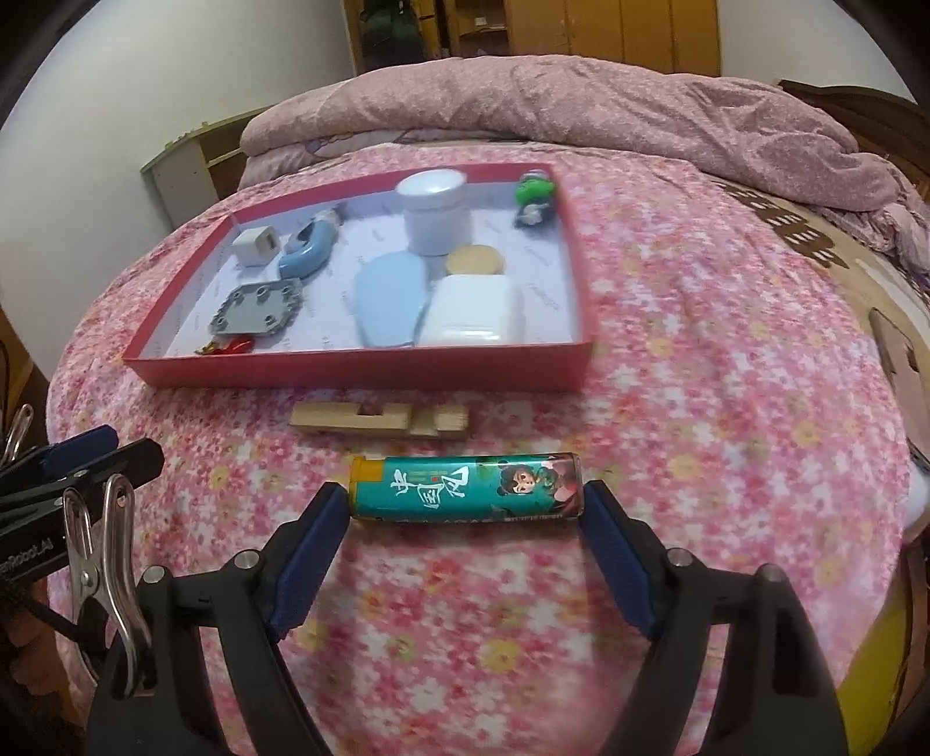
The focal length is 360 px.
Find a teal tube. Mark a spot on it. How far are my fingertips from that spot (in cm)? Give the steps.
Where the fingertips would meet: at (469, 490), depth: about 12.9 cm
Teal tube: at (465, 485), depth: about 11.4 cm
Ahead = object depth - fingertip depth = 11.4 - 12.9 = -1.5 cm
Right of the fingertips: about -0.1 cm
Down from the fingertips: about -0.6 cm
Total distance = sqrt(ahead^2 + right^2 + down^2) = sqrt((-1.5)^2 + (-0.1)^2 + (-0.6)^2) = 1.6 cm
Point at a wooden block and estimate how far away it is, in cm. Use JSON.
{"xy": [378, 420], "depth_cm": 13.7}
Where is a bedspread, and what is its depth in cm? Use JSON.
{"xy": [697, 407], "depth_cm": 13.3}
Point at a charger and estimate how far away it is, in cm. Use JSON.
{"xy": [256, 244], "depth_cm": 21.3}
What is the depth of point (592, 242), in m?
0.203
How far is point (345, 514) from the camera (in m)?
0.112
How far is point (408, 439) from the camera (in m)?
0.143
